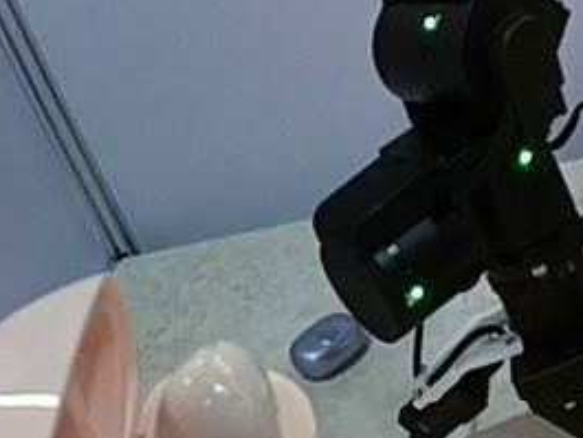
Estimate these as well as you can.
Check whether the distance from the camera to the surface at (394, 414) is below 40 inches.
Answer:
Yes
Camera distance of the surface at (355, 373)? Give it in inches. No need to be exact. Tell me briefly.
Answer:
The camera is separated from the surface at (355, 373) by 23 inches.
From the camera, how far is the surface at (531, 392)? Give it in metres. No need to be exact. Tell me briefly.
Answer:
From the viewpoint of this photo, the surface at (531, 392) is 0.36 metres away.
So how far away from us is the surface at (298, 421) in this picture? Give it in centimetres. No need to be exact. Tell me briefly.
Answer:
The depth of the surface at (298, 421) is 8 centimetres.
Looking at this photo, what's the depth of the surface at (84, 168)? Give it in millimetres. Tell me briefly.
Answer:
The depth of the surface at (84, 168) is 953 millimetres.
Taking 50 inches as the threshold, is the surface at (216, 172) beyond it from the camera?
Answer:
No
